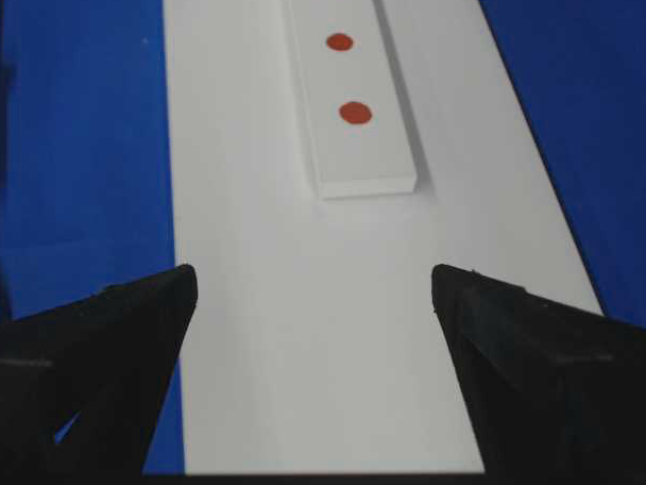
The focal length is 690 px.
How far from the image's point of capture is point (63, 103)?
420mm

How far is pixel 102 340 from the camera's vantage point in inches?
4.00

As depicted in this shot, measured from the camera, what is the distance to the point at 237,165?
0.405 meters

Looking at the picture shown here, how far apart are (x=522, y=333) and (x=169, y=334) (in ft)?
0.235

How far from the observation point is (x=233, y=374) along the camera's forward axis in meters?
0.335

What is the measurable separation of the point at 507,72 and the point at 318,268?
211mm

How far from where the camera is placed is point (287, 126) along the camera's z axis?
1.389 feet

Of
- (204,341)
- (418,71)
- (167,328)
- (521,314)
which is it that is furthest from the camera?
(418,71)

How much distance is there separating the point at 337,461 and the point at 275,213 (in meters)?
0.141

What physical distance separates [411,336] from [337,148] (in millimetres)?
119

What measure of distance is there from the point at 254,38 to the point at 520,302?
384mm

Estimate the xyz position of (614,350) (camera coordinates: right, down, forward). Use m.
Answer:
(0.038, 0.014, 0.090)

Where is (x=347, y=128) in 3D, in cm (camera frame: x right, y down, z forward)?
(1.5, -6.7, 40.8)

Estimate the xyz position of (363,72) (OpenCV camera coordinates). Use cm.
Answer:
(2.6, -10.6, 43.4)

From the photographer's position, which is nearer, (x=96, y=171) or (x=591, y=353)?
(x=591, y=353)

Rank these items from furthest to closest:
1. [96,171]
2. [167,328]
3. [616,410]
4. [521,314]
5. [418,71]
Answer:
[418,71]
[96,171]
[167,328]
[521,314]
[616,410]

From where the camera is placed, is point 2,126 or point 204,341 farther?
point 2,126

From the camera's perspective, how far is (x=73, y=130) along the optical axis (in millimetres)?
410

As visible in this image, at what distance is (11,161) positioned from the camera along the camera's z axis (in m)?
0.395

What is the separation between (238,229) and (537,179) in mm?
182

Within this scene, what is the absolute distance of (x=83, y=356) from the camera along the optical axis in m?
0.095

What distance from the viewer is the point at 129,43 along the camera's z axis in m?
0.452
